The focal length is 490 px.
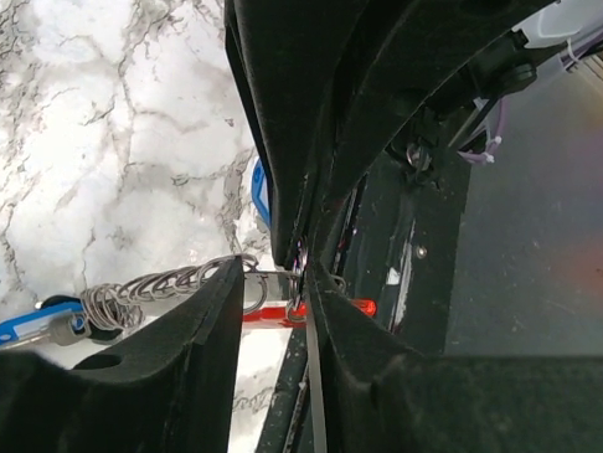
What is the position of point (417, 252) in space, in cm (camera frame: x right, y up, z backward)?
(10.8, -2.4, -45.8)

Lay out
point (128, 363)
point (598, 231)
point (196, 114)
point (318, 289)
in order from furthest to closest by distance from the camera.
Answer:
point (598, 231) > point (196, 114) > point (318, 289) > point (128, 363)

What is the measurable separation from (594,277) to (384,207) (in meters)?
0.35

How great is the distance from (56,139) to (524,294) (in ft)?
1.56

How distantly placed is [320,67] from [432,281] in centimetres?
39.5

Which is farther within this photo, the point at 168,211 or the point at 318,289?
the point at 168,211

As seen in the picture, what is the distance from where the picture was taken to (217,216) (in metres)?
0.36

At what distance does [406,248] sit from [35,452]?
0.43 meters

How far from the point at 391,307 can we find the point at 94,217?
252mm

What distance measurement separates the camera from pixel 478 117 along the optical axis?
0.46m

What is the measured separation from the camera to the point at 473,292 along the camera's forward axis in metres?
0.49

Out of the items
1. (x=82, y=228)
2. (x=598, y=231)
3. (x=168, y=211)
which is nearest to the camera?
(x=82, y=228)

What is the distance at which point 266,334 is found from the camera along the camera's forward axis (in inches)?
14.00

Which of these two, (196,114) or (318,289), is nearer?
(318,289)

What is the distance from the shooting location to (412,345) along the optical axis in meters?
0.42

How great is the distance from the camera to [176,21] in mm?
383

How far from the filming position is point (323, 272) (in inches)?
5.26

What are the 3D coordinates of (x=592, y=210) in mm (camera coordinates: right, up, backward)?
(397, 22, -664)

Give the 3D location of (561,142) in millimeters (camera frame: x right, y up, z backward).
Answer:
(358, 117, -667)

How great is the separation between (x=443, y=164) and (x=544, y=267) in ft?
0.60

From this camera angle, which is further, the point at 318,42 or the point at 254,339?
the point at 254,339

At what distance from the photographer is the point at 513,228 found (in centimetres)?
55.2

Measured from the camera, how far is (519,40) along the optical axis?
38.4cm
